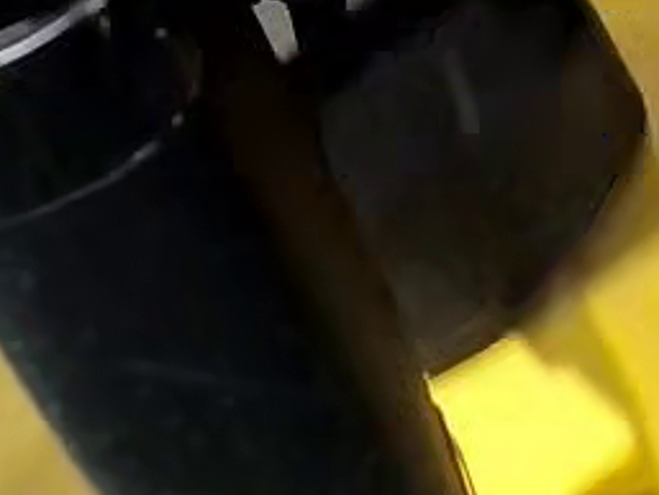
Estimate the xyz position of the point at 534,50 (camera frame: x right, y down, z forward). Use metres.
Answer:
(0.036, -0.035, 0.133)

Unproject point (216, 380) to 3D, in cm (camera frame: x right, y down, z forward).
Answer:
(-0.9, 1.0, 6.2)

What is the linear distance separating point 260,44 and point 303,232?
1.6cm

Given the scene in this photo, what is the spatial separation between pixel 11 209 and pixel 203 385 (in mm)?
20

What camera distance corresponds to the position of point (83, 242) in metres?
0.056

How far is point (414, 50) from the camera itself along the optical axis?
4.96 inches

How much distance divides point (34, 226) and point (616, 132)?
0.125 metres

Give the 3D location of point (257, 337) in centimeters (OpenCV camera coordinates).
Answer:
(-0.6, 0.7, 6.2)

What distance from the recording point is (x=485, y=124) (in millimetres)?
135

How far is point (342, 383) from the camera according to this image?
67 millimetres

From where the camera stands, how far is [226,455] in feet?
0.213

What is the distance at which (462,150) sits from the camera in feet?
0.442

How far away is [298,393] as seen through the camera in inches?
2.55

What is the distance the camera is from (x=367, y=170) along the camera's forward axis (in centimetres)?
13.0

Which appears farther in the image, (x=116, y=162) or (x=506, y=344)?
(x=506, y=344)

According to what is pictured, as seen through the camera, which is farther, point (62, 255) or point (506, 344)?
point (506, 344)

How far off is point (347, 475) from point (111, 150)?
1.38 inches

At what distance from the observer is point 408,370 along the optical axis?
0.075m

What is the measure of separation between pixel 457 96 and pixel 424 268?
3.1cm

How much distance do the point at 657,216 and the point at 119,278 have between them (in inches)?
5.42
